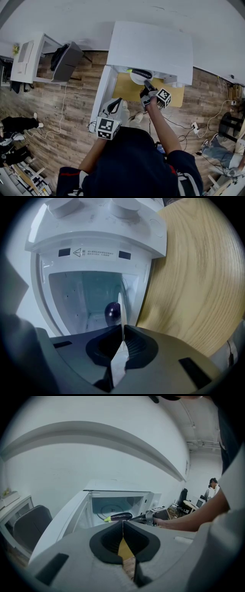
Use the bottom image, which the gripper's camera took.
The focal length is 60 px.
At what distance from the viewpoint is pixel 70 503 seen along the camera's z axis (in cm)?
11.1

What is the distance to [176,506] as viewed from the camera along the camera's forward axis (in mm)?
1684

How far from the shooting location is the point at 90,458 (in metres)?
0.48

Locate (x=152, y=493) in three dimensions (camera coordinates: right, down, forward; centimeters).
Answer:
(18.0, 0.5, 33.1)

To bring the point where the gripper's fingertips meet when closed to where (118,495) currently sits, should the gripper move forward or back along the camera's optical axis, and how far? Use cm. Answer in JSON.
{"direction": "forward", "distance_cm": 14.8}

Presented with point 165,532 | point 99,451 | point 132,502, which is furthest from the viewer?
point 99,451

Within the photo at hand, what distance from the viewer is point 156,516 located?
0.23 meters

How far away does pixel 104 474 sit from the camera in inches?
23.43

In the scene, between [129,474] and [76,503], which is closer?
[76,503]

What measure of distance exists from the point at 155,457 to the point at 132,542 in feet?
3.66

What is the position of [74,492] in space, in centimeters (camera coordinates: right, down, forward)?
(-52.2, -1.2, 50.9)

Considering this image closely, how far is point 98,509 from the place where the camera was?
0.42 m

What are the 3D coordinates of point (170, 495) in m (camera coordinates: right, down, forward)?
(1.552, 0.075, 1.564)

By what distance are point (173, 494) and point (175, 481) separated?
1.442 ft

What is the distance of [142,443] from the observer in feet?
1.76

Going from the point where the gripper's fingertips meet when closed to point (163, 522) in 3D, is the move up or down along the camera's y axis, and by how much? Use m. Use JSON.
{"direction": "down", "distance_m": 0.055}

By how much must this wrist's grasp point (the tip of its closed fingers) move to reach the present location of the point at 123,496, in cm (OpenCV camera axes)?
(-0.6, -3.7, 16.2)

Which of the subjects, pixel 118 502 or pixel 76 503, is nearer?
pixel 76 503

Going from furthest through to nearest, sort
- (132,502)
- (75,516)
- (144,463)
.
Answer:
1. (144,463)
2. (132,502)
3. (75,516)

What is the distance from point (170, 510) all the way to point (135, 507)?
218.5 centimetres

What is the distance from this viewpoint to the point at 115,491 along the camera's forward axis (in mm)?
246

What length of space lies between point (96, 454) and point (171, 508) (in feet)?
8.47

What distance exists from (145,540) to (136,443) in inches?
32.87

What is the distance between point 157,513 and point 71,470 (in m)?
0.76

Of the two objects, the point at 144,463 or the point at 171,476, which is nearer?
the point at 144,463

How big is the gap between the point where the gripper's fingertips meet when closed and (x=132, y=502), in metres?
0.34

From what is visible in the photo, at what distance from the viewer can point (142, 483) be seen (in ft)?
2.84
